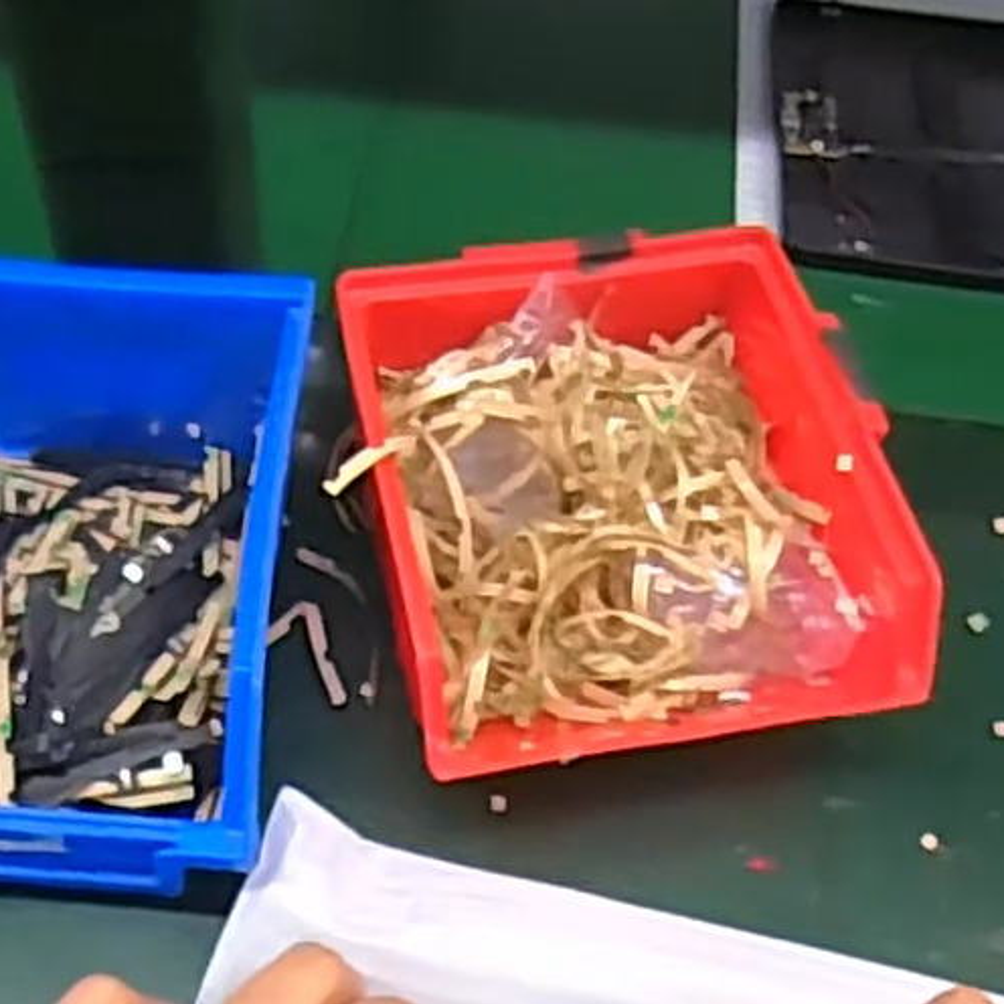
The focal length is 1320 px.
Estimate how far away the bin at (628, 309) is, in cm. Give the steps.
Edges: (373, 519), (887, 431)
Real size: about 13.6 cm
Size in pixels = sqrt((887 - 373)^2 + (519 - 431)^2) = 521 px
Depth = focal length * real size / size in pixels = 1320 * 13.6 / 521 = 34.5 cm
